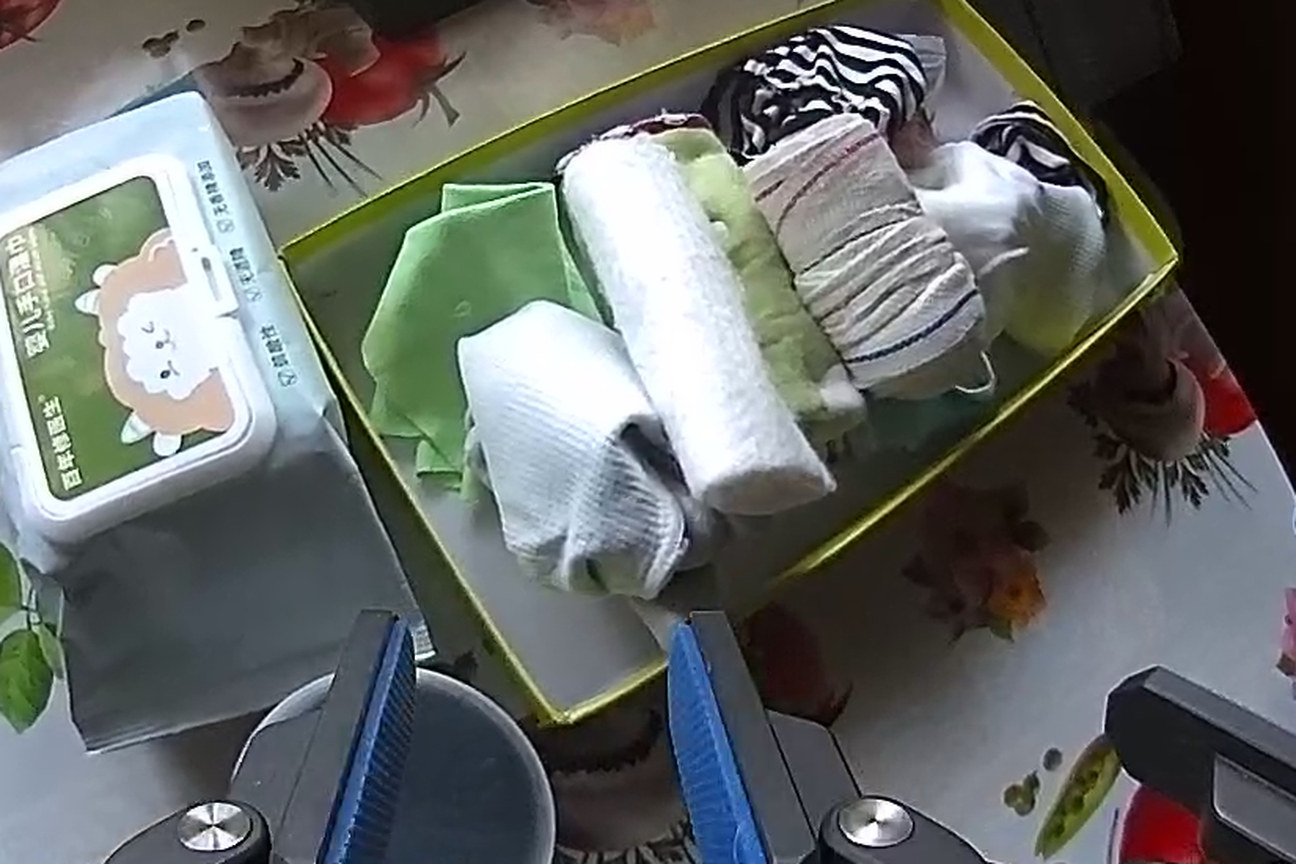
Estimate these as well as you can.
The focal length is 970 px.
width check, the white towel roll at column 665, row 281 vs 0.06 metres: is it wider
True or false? False
